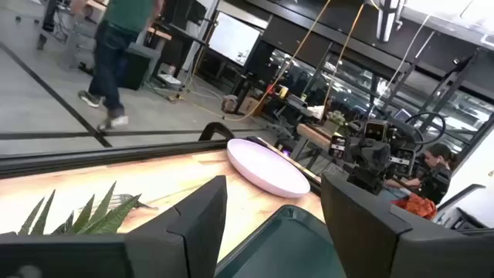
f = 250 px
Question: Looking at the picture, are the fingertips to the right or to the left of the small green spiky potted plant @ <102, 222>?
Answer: right

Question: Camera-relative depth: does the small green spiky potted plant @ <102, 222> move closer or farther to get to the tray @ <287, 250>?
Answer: farther

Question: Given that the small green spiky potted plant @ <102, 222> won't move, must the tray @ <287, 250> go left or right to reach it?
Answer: left

